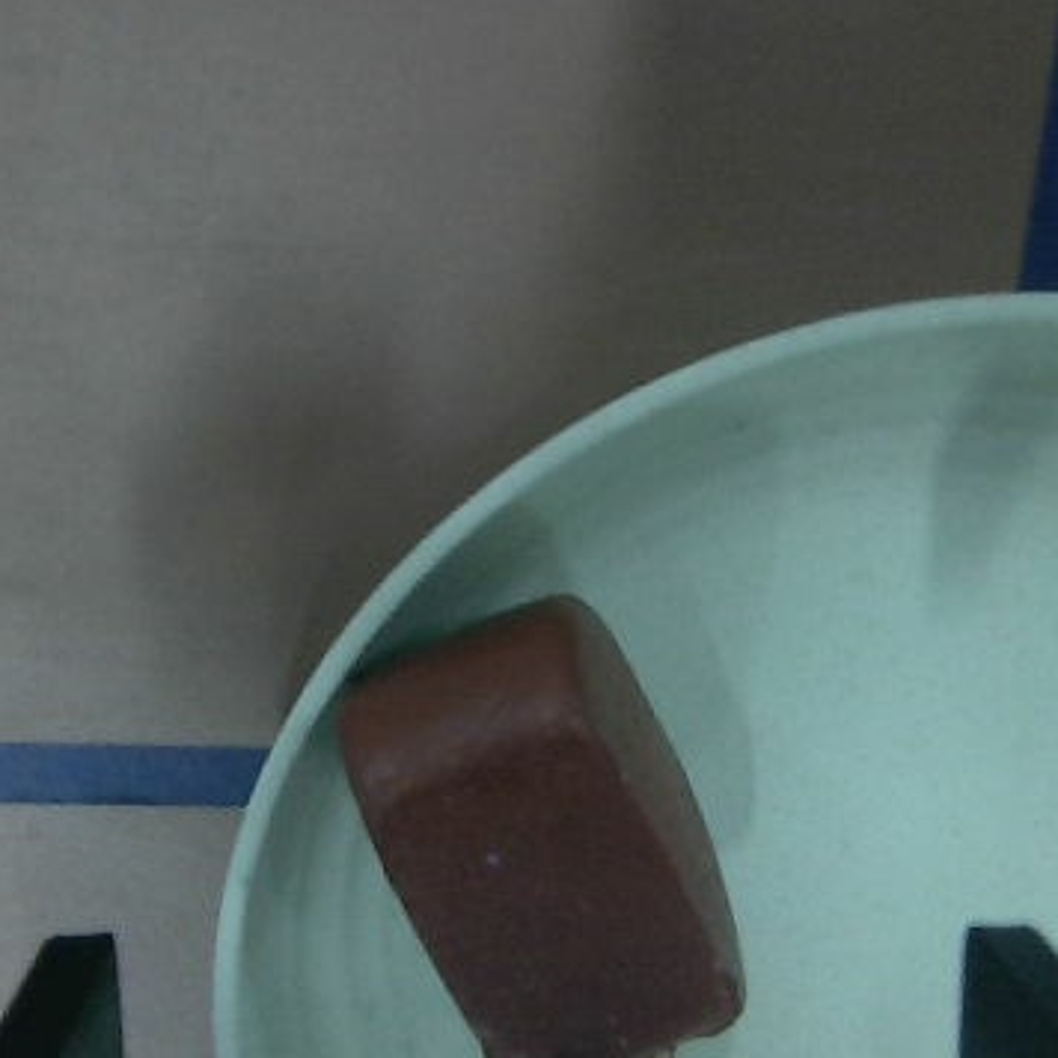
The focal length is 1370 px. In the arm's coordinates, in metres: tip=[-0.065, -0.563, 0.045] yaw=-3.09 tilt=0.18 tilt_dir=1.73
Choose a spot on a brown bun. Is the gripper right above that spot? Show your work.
Brown bun: at (545, 848)
Going straight down, the gripper lands at: (528, 950)
Error right in the picture ≈ 0.002 m
Error up in the picture ≈ 0.015 m
Picture right, in the arm's axes = (cos(yaw), sin(yaw)) = (cos(-3.09), sin(-3.09)) = (-0.999, -0.052)
Picture up, in the arm's axes = (-sin(yaw), cos(yaw)) = (0.052, -0.999)
Move = error right × picture right + error up × picture up = 0.002 × (-0.999, -0.052) + 0.015 × (0.052, -0.999) = (-0.001, -0.015) m
Target = tip + move = (-0.065, -0.563) + (-0.001, -0.015) = (-0.066, -0.578) m
Distance to move = √((-0.001)² + (-0.015)²) = 0.015 m
Lined up (within 0.02 m)? 0.015 < 0.02, so yes
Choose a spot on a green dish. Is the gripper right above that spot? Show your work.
Green dish: at (1011, 646)
Going straight down, the gripper lands at: (528, 950)
Error right in the picture ≈ 0.073 m
Error up in the picture ≈ 0.020 m
Picture right, in the arm's axes = (cos(yaw), sin(yaw)) = (cos(-3.09), sin(-3.09)) = (-0.999, -0.052)
Picture up, in the arm's axes = (-sin(yaw), cos(yaw)) = (0.052, -0.999)
Move = error right × picture right + error up × picture up = 0.073 × (-0.999, -0.052) + 0.020 × (0.052, -0.999) = (-0.072, -0.024) m
Target = tip + move = (-0.065, -0.563) + (-0.072, -0.024) = (-0.137, -0.587) m
Distance to move = √((-0.072)² + (-0.024)²) = 0.076 m
Lined up (within 0.02 m)? 0.076 ≥ 0.02, so no
